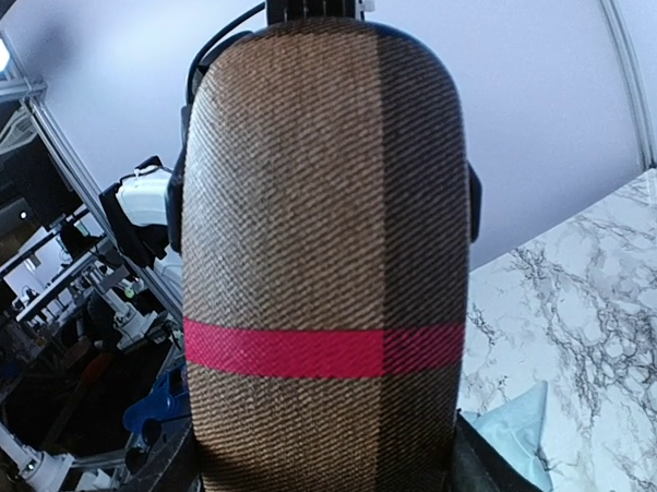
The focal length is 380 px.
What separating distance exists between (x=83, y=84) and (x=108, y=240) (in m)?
0.393

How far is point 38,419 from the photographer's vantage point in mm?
2253

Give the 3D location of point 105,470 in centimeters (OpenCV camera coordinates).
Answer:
(-50.6, 51.7, 64.9)

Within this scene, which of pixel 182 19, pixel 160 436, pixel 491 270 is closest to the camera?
pixel 182 19

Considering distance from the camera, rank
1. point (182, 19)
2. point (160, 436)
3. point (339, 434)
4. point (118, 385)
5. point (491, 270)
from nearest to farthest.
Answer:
point (339, 434)
point (182, 19)
point (491, 270)
point (160, 436)
point (118, 385)

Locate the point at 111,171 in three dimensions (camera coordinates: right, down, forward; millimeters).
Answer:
(-410, -141, 625)

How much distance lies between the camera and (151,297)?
1.274 meters

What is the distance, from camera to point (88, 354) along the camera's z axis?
8.773 ft

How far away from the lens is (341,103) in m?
0.067

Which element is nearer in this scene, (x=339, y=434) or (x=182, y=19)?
(x=339, y=434)

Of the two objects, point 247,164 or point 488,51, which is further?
point 488,51

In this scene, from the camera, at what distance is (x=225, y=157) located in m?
0.071

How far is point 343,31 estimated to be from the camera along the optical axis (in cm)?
6.8

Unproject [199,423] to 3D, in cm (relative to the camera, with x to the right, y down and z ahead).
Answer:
(-2.8, 3.8, 7.2)

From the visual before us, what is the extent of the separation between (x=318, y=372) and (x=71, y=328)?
373.0cm

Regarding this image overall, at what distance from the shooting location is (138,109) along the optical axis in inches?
22.60

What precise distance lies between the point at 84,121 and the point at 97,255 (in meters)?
0.360

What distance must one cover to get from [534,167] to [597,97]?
201 mm

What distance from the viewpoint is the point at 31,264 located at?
300.7 cm

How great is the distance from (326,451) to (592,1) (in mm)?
807

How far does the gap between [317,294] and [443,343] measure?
2.8 cm

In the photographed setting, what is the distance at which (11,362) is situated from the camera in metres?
2.245

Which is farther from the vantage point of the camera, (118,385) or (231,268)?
(118,385)
